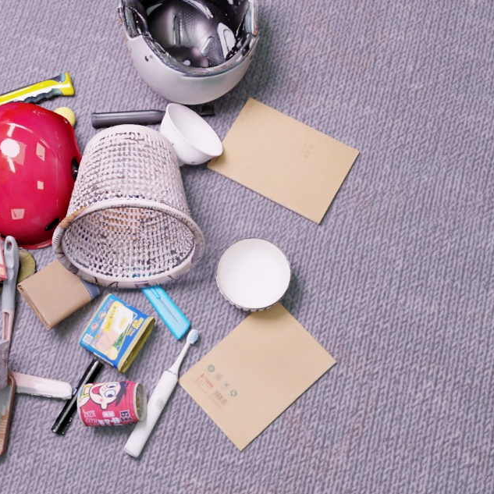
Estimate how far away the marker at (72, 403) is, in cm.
113.9
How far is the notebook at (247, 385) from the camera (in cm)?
113.3
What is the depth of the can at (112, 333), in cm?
114.0
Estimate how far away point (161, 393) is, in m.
1.115
